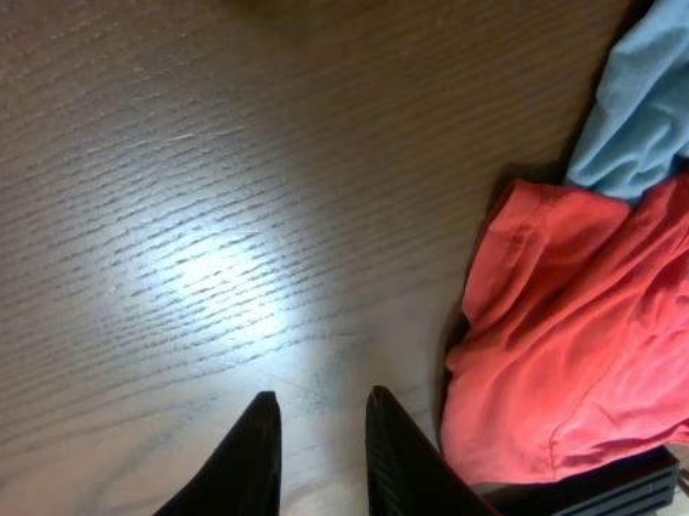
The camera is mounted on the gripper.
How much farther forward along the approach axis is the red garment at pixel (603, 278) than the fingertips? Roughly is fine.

11 cm

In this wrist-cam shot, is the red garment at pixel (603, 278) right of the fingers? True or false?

True

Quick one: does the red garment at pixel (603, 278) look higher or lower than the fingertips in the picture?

Higher

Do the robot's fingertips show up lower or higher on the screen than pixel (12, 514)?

Higher

